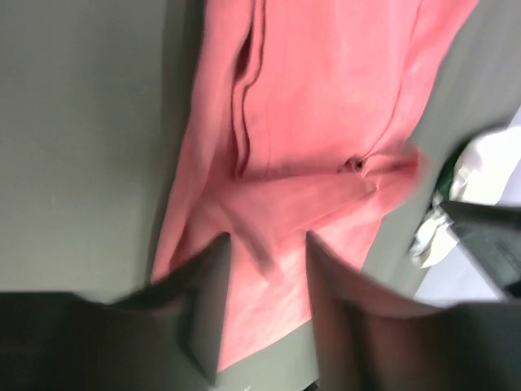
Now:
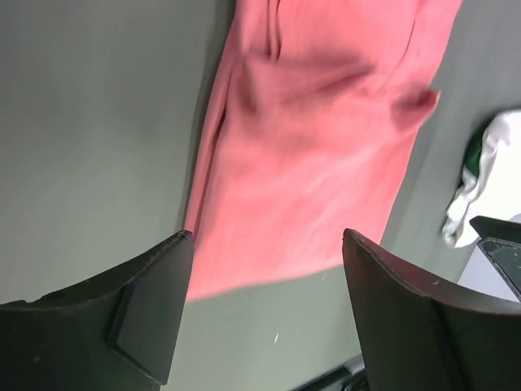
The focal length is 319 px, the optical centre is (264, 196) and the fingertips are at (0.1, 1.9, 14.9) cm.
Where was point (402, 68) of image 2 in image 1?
[386, 135]
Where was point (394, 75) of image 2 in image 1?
[376, 144]
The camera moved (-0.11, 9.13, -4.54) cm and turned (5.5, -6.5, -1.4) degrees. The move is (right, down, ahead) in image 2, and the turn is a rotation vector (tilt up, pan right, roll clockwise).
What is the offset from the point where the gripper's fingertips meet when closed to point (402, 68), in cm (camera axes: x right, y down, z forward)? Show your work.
Match in image 1: (386, 135)
Lens distortion: small
With the camera's turn undone = (386, 135) rotated by (-5.5, 6.5, 1.4) degrees = (429, 168)
Shift in y = 168 - 68 = 100 px
Pixels from centre = 168 - 196 = -28 px
Depth = (focal length × move down - pixels from centre × move ahead) / shift = (319 × 9.13 - (-28) × (-4.54)) / 100 = (2912.47 - 127.12) / 100 = 2785.35 / 100 = 27.9 cm
Right of the camera ≈ 12.2 cm
Down from the camera ≈ -11.2 cm
From the fingertips = (right, down, depth) - fingertips = (12.2, -11.2, 27.9) - (0.1, 1.9, 14.9) = (12.1, -13.1, 13.0) cm
Between the fingers? no
